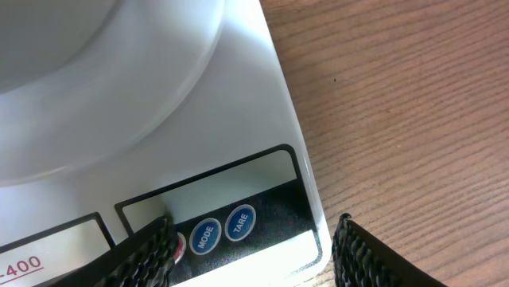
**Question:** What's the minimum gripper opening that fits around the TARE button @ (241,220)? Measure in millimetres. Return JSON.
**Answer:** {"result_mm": 15}

